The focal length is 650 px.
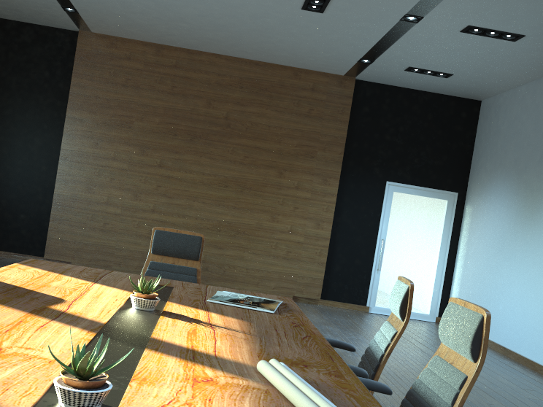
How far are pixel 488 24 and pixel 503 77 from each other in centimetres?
226

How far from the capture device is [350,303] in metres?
10.5

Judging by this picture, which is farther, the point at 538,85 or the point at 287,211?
the point at 287,211

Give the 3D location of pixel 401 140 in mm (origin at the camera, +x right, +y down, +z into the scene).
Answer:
(2116, -1025, 10626)

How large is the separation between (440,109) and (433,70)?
1.52m

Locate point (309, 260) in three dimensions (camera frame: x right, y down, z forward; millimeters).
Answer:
(602, 909, 10388)

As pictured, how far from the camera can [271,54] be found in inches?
385

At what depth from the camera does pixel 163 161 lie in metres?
10.2

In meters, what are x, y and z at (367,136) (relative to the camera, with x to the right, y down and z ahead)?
(1.55, -1.09, 10.58)

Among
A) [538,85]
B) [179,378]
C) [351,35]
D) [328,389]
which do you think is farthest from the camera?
[538,85]

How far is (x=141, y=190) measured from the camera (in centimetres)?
1014

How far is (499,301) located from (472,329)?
694 cm

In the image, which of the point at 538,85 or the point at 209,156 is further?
the point at 209,156

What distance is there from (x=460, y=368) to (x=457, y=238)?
334 inches

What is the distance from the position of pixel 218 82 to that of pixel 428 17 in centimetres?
404

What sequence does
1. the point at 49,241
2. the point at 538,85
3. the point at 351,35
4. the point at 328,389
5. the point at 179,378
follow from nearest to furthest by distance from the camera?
the point at 179,378, the point at 328,389, the point at 351,35, the point at 538,85, the point at 49,241

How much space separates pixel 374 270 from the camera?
1057 centimetres

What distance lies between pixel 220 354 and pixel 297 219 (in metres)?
7.98

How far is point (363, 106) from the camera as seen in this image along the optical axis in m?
10.6

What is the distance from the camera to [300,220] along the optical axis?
34.0 feet

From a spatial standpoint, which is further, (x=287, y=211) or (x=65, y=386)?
(x=287, y=211)

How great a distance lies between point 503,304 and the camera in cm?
880

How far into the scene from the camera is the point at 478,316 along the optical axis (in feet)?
8.13
